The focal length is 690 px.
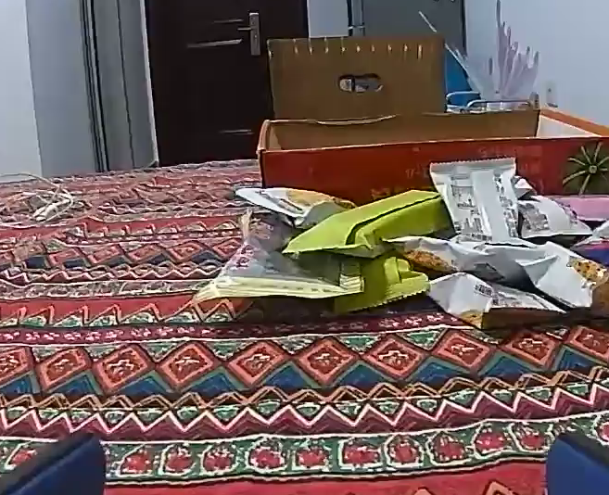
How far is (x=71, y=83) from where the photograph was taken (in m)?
3.390

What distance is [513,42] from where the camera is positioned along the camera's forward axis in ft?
8.110

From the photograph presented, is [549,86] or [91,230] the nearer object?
[91,230]

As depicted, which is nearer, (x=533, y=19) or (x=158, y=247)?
(x=158, y=247)

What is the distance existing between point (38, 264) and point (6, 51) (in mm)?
2646

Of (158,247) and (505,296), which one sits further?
(158,247)

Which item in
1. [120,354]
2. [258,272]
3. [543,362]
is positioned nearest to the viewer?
[543,362]

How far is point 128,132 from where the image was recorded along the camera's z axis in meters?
4.482

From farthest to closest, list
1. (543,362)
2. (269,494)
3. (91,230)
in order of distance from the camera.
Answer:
(91,230)
(543,362)
(269,494)

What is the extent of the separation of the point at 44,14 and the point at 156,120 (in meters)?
2.052

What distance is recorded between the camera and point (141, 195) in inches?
30.66

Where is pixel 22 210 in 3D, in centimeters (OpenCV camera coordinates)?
(-32.0, -4.3, 74.3)

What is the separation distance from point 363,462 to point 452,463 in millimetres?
35

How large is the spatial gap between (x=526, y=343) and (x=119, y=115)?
4309 millimetres

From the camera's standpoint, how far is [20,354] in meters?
0.371

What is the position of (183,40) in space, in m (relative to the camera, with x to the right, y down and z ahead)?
(-0.890, -1.525, 4.901)

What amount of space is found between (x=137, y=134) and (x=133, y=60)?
528 mm

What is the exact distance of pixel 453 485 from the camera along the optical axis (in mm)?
239

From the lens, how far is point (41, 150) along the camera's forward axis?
9.732 ft

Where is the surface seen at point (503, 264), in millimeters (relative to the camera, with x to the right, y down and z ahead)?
(116, 10, 392)

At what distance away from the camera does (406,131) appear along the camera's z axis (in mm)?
784

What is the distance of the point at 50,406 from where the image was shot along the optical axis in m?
0.317

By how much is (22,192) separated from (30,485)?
836 mm
